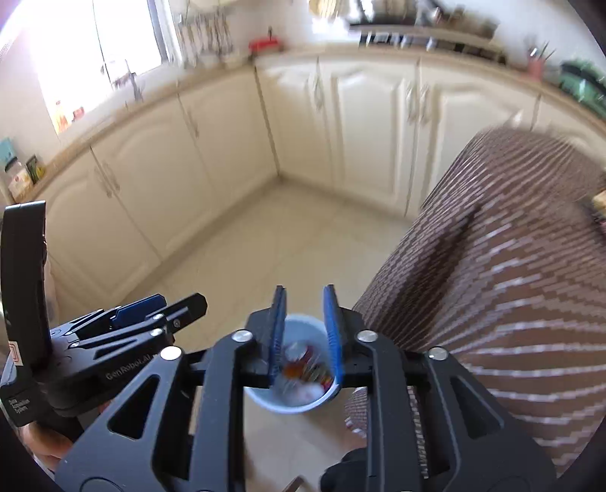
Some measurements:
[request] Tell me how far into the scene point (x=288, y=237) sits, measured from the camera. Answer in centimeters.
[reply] About 113.6 centimeters from the camera.
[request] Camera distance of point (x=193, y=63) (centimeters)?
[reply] That's 114.0 centimeters.
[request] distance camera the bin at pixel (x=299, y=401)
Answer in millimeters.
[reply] Roughly 538 millimeters.
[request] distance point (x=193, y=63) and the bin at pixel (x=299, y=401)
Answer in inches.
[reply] About 74.6 inches.
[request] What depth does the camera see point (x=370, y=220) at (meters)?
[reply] The camera is 1.130 meters from point (x=370, y=220).
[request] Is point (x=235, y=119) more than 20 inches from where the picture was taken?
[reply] Yes.
